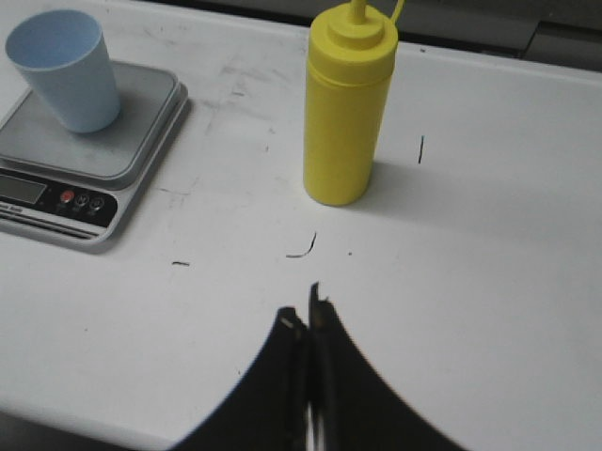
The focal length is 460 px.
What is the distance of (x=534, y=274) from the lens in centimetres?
39.4

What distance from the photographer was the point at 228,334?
1.190 feet

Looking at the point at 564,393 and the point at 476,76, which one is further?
the point at 476,76

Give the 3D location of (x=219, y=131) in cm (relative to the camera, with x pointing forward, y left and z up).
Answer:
(48.2, 8.2, 8.7)

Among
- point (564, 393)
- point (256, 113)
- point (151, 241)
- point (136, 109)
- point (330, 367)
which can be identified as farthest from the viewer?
point (256, 113)

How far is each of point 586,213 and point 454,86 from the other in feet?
0.632

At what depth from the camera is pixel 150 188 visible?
43.9 centimetres

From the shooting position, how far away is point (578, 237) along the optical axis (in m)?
0.416

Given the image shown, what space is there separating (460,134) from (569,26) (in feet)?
0.595

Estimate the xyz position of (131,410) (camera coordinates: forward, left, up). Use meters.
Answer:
(0.331, 0.118, -0.139)

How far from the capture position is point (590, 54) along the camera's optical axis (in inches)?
20.90

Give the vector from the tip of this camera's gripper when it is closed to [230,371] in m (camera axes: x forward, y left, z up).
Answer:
(0.230, 0.053, -0.085)

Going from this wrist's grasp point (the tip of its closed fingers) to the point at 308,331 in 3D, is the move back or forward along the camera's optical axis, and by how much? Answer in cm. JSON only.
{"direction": "back", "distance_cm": 1.9}

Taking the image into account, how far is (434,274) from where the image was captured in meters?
0.392

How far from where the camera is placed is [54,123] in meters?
0.434

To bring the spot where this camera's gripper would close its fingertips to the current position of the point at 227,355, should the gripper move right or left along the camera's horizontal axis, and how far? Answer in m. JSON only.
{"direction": "left", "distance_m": 0.057}

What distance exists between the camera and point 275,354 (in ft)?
0.287

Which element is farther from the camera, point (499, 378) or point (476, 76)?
point (476, 76)

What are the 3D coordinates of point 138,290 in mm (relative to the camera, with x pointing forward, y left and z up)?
(382, 131, -63)

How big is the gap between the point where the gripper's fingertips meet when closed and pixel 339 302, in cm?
26.6

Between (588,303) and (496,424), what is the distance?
133 millimetres

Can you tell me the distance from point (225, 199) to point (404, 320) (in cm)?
19.3

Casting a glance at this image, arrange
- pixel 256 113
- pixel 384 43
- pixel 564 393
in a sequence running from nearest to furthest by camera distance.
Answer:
pixel 384 43, pixel 564 393, pixel 256 113

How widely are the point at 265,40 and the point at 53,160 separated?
0.284 m

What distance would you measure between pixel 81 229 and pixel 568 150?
1.539 feet

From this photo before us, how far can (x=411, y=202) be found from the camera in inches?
17.12
